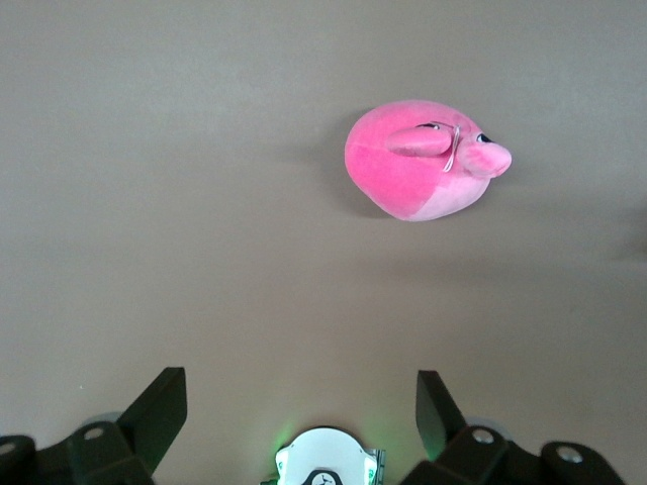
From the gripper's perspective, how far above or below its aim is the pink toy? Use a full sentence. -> Measured in the wrist cam image, the pink toy's vertical distance from the end effector's aim line is 135 mm up.
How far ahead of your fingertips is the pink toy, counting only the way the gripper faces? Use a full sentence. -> The forward distance from the fingertips along the gripper's axis to the pink toy is 265 mm.
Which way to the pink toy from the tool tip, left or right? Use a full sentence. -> Aligning the TCP with the pink toy requires a shift to the right.
